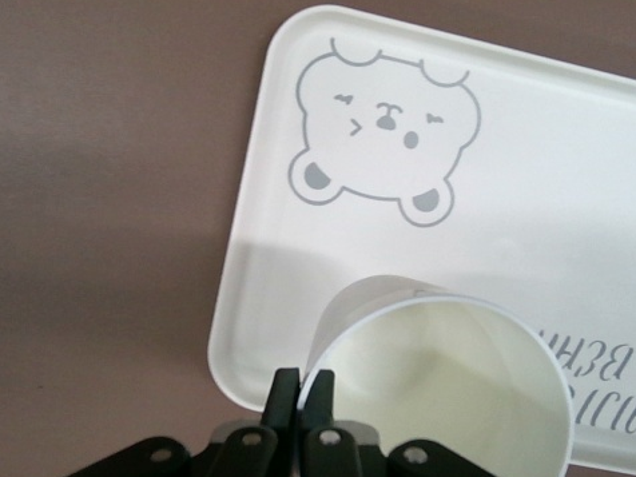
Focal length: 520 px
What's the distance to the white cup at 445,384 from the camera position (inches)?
8.3 in

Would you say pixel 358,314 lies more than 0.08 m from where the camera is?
yes

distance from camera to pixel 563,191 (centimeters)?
28.9 cm

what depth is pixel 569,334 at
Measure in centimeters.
29.9 cm

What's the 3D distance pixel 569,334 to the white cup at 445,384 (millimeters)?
130 mm

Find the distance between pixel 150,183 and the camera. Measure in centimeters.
28.3 cm

